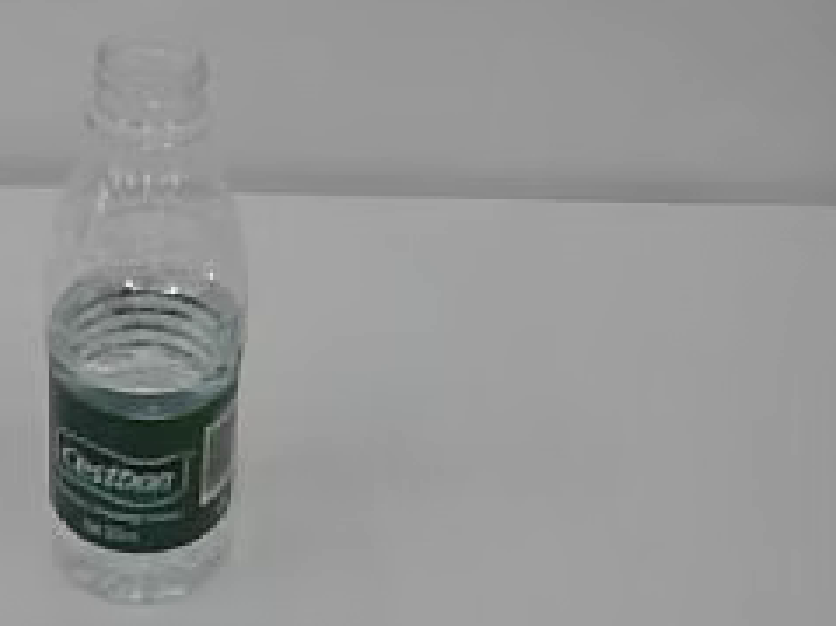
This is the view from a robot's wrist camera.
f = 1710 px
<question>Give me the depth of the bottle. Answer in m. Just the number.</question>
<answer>0.482</answer>
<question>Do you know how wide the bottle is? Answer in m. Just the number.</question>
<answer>0.057</answer>
